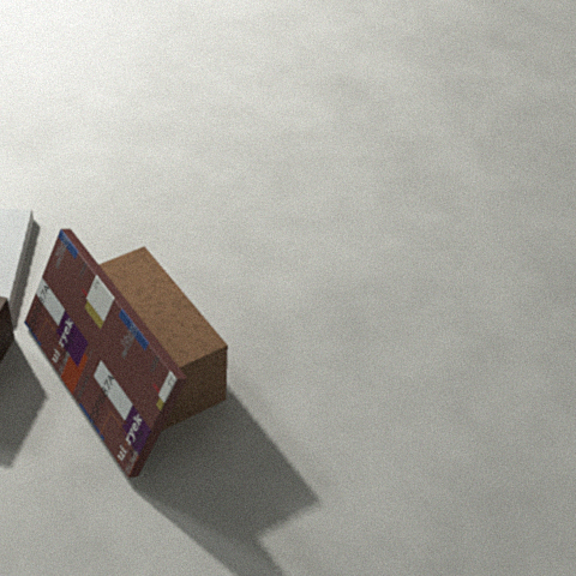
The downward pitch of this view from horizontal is 45 degrees.
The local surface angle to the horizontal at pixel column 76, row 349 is 64 degrees.
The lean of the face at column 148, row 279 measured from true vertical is 90 degrees.
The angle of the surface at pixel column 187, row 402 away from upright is 0 degrees.
